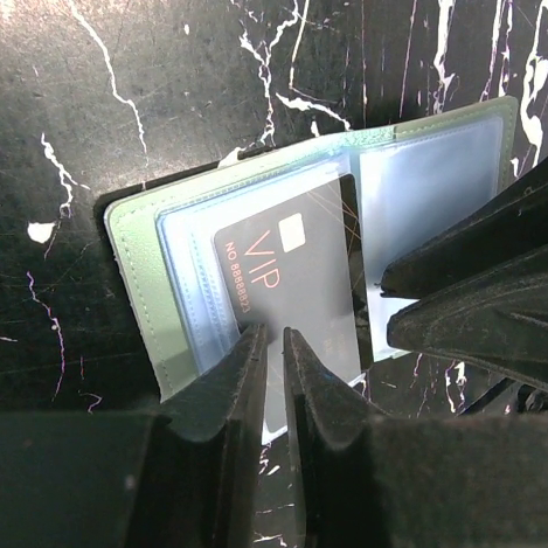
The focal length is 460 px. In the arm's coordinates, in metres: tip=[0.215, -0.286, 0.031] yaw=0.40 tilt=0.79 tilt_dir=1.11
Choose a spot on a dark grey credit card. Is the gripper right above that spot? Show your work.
Dark grey credit card: pixel (283, 255)
Spot straight below the gripper: (267, 333)
Offset right in the picture ≈ 0.011 m
Offset up in the picture ≈ 0.024 m
Picture right, in the arm's axes = (cos(yaw), sin(yaw)) = (cos(0.40), sin(0.40)) = (0.921, 0.389)
Picture up, in the arm's axes = (-sin(yaw), cos(yaw)) = (-0.389, 0.921)
Move = offset right × picture right + offset up × picture up = 0.011 × (0.921, 0.389) + 0.024 × (-0.389, 0.921) = (0.001, 0.026) m
Goal = tip + move = (0.215, -0.286) + (0.001, 0.026) = (0.216, -0.260) m
Length of the move = √(0.001² + 0.026²) = 0.026 m
Lined up (within 0.02 m)? 0.026 ≥ 0.02, so no
